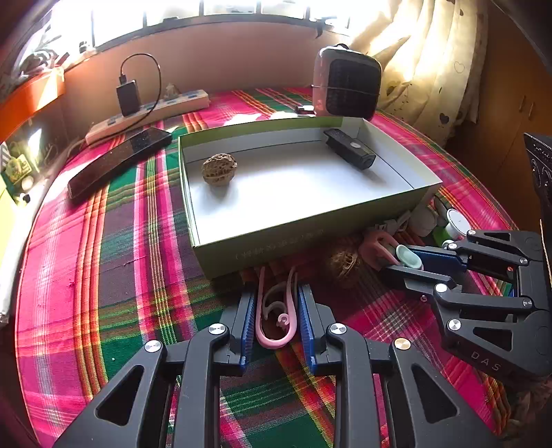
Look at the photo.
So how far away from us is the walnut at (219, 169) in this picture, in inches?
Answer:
7 in
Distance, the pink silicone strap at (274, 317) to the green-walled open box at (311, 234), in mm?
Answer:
56 mm
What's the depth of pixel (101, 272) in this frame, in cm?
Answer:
12 cm
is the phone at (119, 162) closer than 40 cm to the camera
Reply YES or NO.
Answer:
YES
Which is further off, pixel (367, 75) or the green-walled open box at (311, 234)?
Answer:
pixel (367, 75)
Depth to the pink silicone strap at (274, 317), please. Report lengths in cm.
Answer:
12 cm
